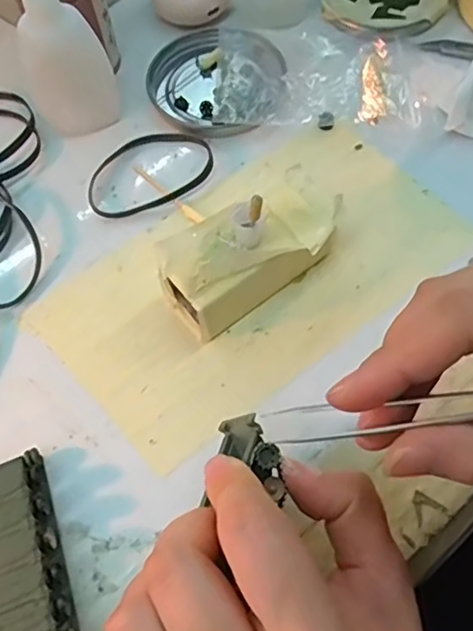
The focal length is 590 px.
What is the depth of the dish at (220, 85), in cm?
34.3
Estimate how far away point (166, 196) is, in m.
0.32
